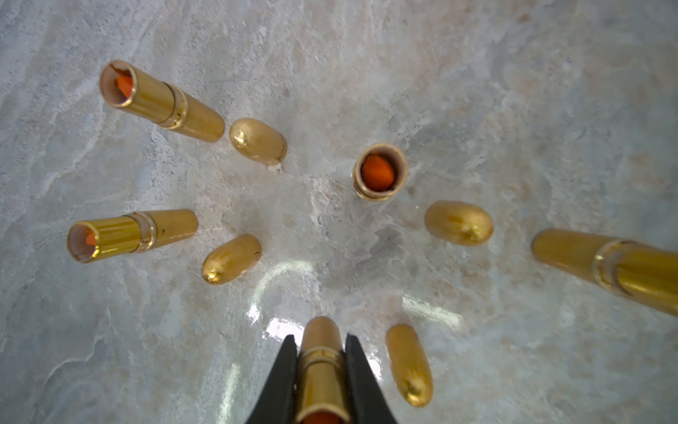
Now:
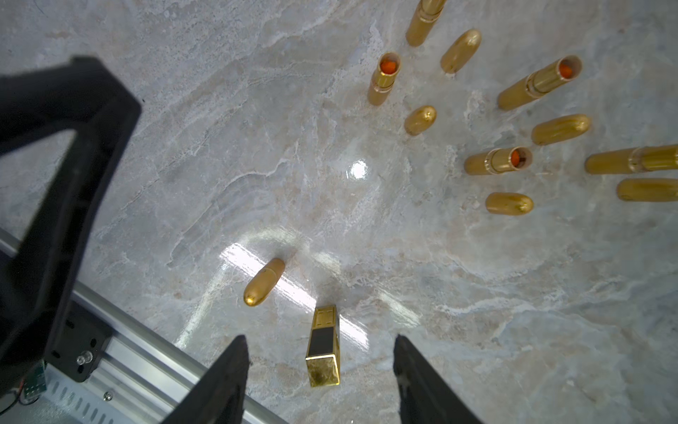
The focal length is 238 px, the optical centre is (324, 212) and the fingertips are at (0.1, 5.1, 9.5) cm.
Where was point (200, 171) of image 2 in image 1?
[13, 369]
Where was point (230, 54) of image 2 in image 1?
[6, 218]
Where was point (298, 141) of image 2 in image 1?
[109, 307]
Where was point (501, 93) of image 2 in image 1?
[357, 173]
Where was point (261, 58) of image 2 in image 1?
[39, 213]
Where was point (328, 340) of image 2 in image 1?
out of view
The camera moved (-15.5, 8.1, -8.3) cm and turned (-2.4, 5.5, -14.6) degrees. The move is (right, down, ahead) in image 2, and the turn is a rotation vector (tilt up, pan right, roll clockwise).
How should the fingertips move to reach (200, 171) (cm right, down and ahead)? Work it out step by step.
In image 1: (13, 369)
Lens distortion: small
With the camera's turn undone = (13, 369) rotated by (2.4, -5.5, 14.6) degrees = (-84, 282)
Disparity in x = -84 - 200 = -284 px
Pixels from centre = -84 - 324 = -408 px
Depth = (focal length · move right - pixels from centre · move ahead) / disparity = (238 · (-15.5) - (-408) · (-8.3)) / (-284) = (-3689 - 3386.4) / (-284) = -7075.4 / (-284) = 24.9 cm
Right of the camera ≈ -13.0 cm
Down from the camera ≈ -4.0 cm
Offset = (right, down, depth) - fingertips = (-13.0, -4.0, 24.9) - (0.1, 5.1, 9.5) = (-13.1, -9.1, 15.4) cm
Would closing now pinch that exact spot? no
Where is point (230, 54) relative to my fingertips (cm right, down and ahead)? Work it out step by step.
In image 1: (6, 218)
Lens distortion: small
With the camera's turn undone = (6, 218) rotated by (2.4, -5.5, 14.6) degrees = (-58, 112)
Disparity in x = -58 - 230 = -288 px
Pixels from centre = -58 - 324 = -382 px
Depth = (focal length · move right - pixels from centre · move ahead) / disparity = (238 · (-15.5) - (-382) · (-8.3)) / (-288) = (-3689 - 3170.6) / (-288) = -6859.6 / (-288) = 23.8 cm
Right of the camera ≈ -9.4 cm
Down from the camera ≈ -14.7 cm
Offset = (right, down, depth) - fingertips = (-9.4, -14.7, 23.8) - (0.1, 5.1, 9.5) = (-9.5, -19.8, 14.3) cm
Would closing now pinch that exact spot? no
